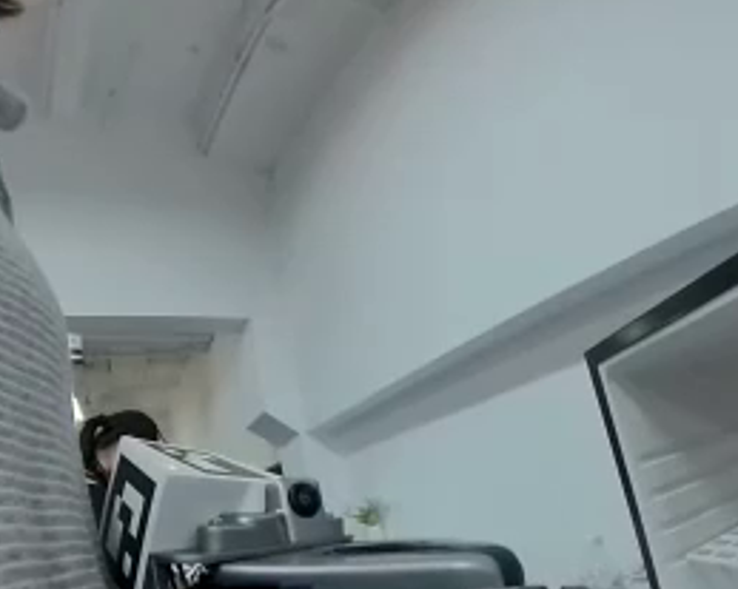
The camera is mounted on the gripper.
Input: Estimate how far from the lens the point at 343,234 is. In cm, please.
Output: Approx. 194.8 cm
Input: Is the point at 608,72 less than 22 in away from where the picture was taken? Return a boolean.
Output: False
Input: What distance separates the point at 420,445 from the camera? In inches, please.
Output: Approx. 60.2 in
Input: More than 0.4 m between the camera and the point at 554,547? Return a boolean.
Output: True
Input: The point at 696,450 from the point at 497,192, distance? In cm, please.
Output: Approx. 95.9 cm
